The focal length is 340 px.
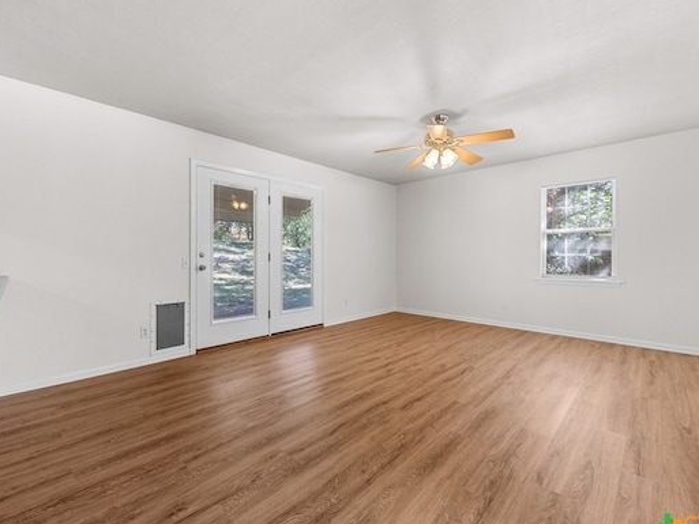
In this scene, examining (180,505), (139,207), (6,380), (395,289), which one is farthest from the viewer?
(395,289)

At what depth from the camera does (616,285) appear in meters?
4.36

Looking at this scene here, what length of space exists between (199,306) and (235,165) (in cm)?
173

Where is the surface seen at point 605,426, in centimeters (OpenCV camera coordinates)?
(166, 107, 228)

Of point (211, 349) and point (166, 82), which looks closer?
point (166, 82)

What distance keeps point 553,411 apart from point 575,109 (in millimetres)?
2727

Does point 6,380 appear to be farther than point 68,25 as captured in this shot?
Yes

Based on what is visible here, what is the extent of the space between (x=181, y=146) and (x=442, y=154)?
2.75 m

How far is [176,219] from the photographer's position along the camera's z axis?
3599 millimetres

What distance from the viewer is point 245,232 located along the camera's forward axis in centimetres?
426

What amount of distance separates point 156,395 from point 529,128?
4.42 meters

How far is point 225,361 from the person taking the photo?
11.6ft

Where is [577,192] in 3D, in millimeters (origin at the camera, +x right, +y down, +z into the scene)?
(3050, -933, 4721)

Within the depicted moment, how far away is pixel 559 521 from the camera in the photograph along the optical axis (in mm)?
1477

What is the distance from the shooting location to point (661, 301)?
409 cm

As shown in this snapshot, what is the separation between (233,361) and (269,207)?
6.62 feet

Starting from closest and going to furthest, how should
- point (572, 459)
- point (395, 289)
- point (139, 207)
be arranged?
point (572, 459) < point (139, 207) < point (395, 289)

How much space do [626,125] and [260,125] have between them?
3882 millimetres

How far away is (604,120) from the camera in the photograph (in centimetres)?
359

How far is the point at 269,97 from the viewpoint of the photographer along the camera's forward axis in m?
2.99

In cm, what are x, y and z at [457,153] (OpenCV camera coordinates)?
(107, -109, 349)

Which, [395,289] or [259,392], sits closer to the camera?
[259,392]

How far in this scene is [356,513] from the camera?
1497 millimetres
